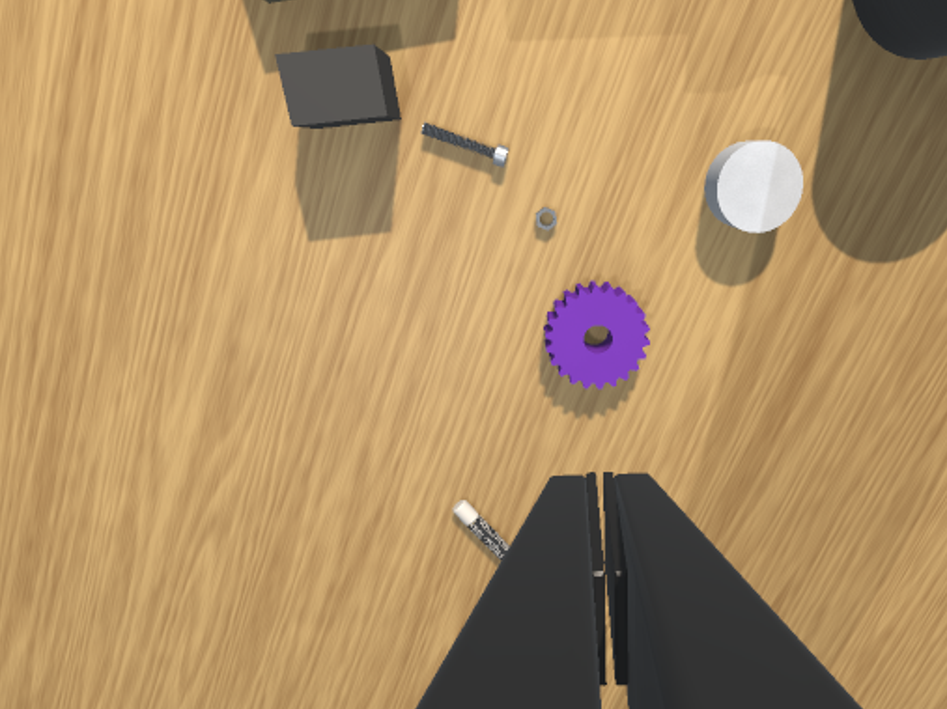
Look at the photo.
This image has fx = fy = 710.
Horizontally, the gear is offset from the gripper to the right.
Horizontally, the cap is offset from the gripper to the right.
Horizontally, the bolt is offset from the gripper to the left.
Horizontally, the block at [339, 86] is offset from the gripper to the left.
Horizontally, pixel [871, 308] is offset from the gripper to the right.
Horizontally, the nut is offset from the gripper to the left.
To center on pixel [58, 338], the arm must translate left.
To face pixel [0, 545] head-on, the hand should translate 12.1 in to the left and 5.7 in down.
